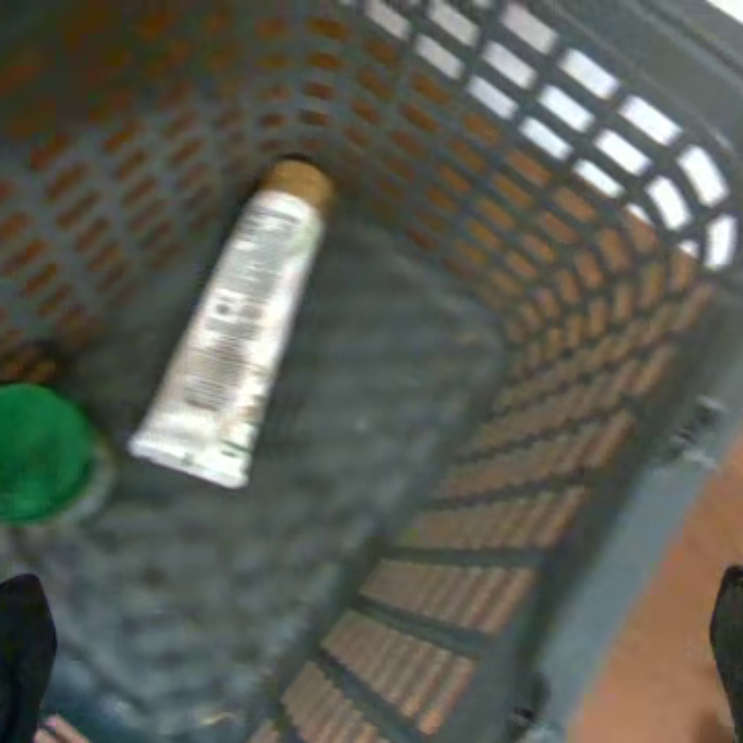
Input: Which side of the image centre has room free of the basket seen at [717, 269], left or right?
Output: left
Input: Which of the tube or the green-lidded jar has the larger y coordinate if y increases upward in the image?
Output: the tube
Input: Trimming the picture strip by strip from its bottom, does the green-lidded jar survive longer than the tube?
Output: no
Input: Suppose wrapping paper unrolled sideways across the frame reached the green-lidded jar first and the tube second. Which edge, right or left, did it start at?
Output: left
Input: For the green-lidded jar to switch to the other side of the gripper, must it move right or left in the camera's view?
Output: right
Input: If this photo were printed as a transparency, would the tube appear on the right or left when viewed face-down?
Output: right
